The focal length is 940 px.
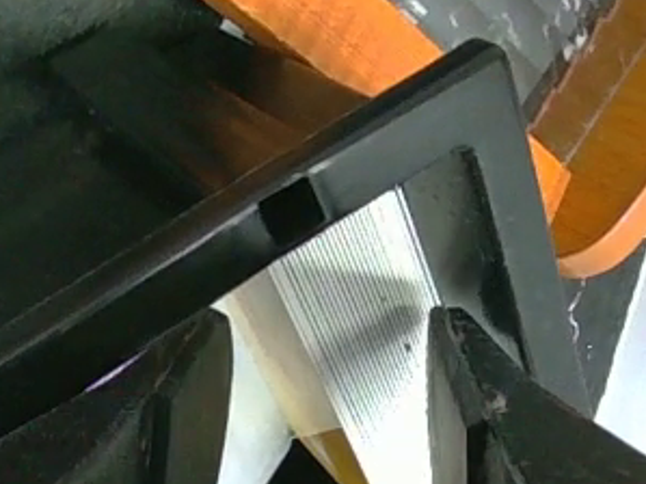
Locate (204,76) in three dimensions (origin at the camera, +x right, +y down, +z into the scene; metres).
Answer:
(-0.021, -0.029, 0.164)

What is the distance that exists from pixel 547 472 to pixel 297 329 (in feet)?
0.229

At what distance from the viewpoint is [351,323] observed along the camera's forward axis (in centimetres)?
14.9

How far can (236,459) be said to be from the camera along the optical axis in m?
0.196

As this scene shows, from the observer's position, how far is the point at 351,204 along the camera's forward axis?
11.7 cm

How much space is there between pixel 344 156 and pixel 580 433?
4.4 centimetres

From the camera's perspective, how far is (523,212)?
0.140 m

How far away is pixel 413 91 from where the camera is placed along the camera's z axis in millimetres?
120

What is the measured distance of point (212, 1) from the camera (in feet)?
0.553

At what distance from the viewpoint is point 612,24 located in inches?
8.85

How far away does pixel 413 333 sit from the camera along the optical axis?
0.515 feet

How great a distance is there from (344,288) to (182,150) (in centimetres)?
3.2

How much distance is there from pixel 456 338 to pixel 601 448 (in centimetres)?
3.9

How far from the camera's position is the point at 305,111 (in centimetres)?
15.2

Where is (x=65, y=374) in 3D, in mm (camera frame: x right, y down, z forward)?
(-29, 15, 108)

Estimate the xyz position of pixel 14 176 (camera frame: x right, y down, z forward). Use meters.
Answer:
(-0.053, -0.011, 0.164)
